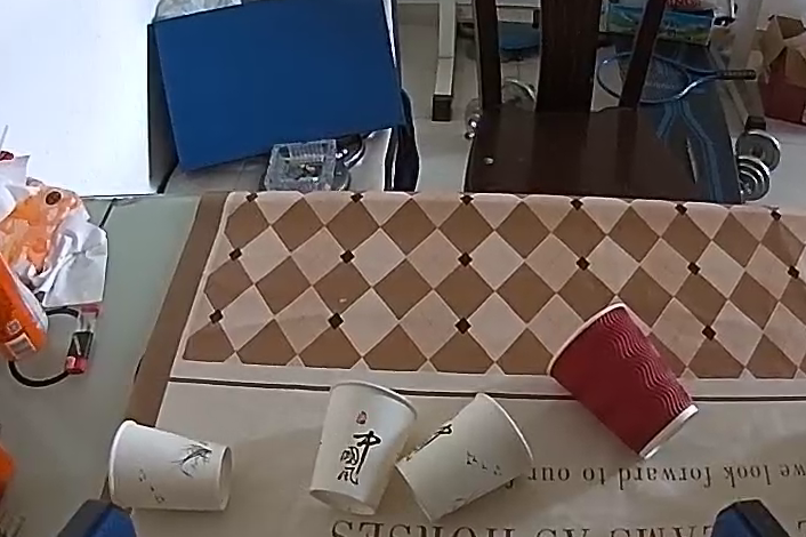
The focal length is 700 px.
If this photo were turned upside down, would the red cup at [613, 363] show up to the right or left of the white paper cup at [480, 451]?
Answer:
left
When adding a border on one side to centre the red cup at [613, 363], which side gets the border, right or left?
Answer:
right
